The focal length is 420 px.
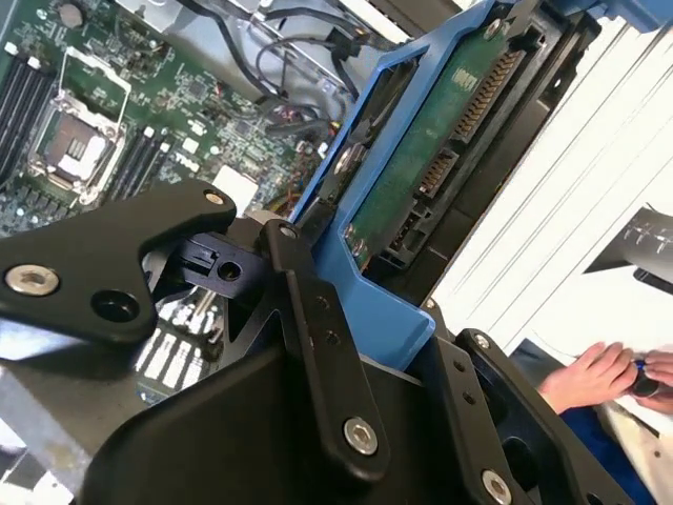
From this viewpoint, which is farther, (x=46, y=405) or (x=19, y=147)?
(x=19, y=147)

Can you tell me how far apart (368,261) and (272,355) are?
1.88 inches

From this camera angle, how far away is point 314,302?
91mm

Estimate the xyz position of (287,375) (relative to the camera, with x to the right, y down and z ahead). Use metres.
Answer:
(-0.009, 0.023, 0.079)

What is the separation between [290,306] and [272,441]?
0.03 meters

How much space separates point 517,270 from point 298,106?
378 millimetres

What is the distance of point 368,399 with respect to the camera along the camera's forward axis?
74 mm

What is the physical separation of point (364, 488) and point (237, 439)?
2.0cm

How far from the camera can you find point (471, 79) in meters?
0.11

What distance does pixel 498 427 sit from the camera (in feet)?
0.35

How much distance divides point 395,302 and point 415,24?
0.26 meters

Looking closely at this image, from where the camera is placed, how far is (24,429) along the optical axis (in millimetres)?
62

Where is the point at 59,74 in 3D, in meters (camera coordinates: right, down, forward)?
(-0.282, -0.181, 0.422)

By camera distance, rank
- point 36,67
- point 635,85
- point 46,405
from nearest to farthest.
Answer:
point 46,405, point 36,67, point 635,85

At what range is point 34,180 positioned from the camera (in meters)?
0.45

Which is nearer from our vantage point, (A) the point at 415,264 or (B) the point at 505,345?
(A) the point at 415,264

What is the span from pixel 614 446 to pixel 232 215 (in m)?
1.22

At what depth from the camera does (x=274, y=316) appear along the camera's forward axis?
0.309ft

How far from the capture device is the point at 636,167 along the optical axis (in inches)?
21.35

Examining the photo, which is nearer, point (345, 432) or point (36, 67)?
point (345, 432)

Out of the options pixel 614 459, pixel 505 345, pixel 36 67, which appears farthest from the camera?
pixel 614 459

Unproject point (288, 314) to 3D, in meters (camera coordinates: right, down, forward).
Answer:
(-0.010, 0.013, 0.087)

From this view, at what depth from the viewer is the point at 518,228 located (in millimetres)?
562
